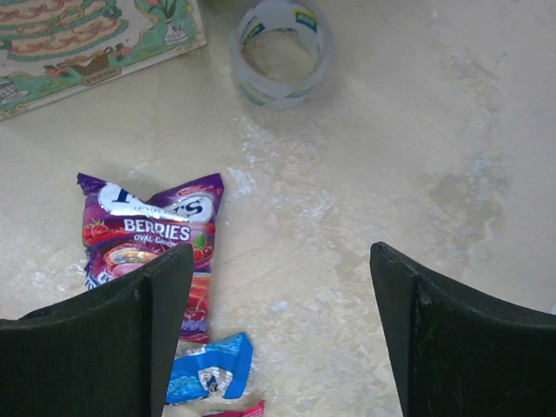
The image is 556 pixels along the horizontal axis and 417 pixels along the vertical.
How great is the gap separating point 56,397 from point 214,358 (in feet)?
0.797

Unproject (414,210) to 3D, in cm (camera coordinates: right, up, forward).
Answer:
(13.5, 0.3, 35.1)

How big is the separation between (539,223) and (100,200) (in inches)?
17.17

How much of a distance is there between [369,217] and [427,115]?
128 millimetres

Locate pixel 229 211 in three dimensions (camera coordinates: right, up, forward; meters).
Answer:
(-0.052, 0.002, 0.329)

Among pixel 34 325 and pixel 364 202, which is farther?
pixel 364 202

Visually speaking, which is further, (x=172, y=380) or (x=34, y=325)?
(x=172, y=380)

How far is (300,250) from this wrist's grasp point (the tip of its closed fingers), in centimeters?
18.6

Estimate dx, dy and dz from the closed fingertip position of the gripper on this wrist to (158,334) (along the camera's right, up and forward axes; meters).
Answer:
(-0.039, -0.023, -0.041)

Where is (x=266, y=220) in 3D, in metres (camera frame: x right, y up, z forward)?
(-0.017, -0.007, 0.333)

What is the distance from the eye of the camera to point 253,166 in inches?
13.18

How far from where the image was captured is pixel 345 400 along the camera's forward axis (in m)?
0.329

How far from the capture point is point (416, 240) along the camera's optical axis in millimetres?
349

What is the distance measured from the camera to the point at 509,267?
359 millimetres

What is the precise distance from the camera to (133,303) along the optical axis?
0.091 m

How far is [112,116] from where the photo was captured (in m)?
0.322

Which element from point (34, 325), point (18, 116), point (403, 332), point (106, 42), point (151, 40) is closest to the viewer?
point (34, 325)

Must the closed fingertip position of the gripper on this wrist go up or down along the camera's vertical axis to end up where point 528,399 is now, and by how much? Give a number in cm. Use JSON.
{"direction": "down", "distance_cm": 1.6}

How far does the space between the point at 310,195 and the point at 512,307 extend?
0.866 ft

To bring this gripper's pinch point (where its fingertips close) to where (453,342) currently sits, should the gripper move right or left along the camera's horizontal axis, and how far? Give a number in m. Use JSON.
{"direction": "right", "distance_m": 0.040}

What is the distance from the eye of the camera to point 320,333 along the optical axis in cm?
33.0

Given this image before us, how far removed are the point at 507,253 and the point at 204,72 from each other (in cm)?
36.6

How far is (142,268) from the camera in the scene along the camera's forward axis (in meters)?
0.112

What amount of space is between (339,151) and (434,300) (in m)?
0.274

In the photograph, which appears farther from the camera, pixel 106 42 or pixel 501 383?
pixel 106 42

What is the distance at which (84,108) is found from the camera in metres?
0.320

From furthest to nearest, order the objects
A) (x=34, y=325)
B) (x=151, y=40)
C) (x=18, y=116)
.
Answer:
(x=18, y=116) > (x=151, y=40) > (x=34, y=325)
